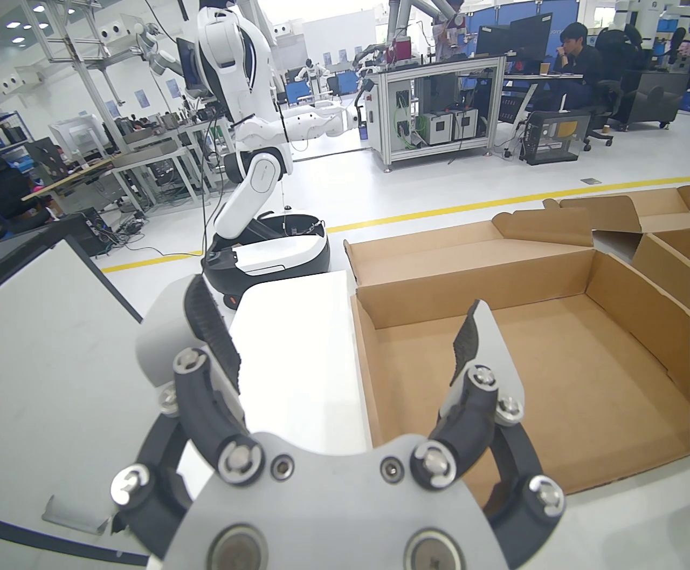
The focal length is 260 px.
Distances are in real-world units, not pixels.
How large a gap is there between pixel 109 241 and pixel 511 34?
4.58 meters

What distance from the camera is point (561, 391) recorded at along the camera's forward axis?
0.804 feet

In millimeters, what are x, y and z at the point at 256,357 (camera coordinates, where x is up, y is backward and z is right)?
(-94, -351, -109)

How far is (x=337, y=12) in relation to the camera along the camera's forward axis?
3.87 metres

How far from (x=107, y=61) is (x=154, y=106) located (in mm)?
1303

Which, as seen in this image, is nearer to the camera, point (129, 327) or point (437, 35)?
point (129, 327)

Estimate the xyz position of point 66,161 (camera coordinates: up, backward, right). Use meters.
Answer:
(1.488, -2.755, -3.166)

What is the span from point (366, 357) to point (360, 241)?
1.75 meters

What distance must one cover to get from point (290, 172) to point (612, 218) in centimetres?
119.7

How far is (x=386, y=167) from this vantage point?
2.86 meters

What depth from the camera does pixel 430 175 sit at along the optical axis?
8.548 ft

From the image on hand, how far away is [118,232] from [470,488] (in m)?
3.94

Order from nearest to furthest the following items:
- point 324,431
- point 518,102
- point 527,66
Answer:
point 324,431 < point 527,66 < point 518,102

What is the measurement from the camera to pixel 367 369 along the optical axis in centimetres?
23.0

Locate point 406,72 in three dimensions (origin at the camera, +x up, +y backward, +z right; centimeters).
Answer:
(201.7, -231.9, 65.1)

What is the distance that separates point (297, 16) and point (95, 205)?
4208 millimetres

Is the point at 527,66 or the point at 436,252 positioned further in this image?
the point at 527,66

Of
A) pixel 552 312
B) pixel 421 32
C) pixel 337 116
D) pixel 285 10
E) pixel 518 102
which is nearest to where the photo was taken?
pixel 552 312

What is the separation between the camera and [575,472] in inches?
7.62

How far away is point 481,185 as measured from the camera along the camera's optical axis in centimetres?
225.9

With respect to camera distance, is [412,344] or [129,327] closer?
[412,344]

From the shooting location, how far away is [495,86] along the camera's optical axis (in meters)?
2.41

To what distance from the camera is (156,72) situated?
7.816 feet
